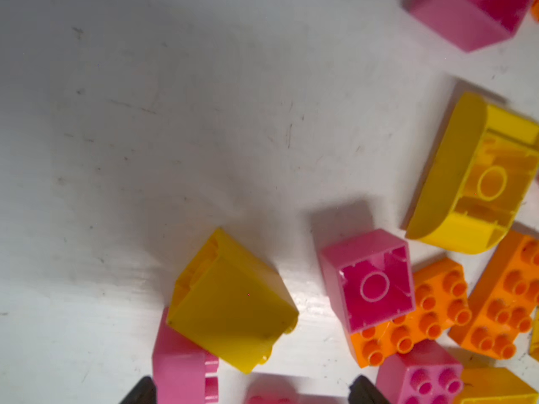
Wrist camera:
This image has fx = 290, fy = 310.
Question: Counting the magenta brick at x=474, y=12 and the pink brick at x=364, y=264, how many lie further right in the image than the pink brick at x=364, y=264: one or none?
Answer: one

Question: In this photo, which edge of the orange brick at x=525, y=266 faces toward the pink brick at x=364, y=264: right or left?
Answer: left

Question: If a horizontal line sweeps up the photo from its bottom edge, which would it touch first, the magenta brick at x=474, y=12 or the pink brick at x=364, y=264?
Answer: the pink brick

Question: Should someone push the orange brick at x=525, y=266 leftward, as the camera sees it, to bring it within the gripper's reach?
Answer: yes

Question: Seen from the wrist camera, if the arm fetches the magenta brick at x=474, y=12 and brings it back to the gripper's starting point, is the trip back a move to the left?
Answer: yes

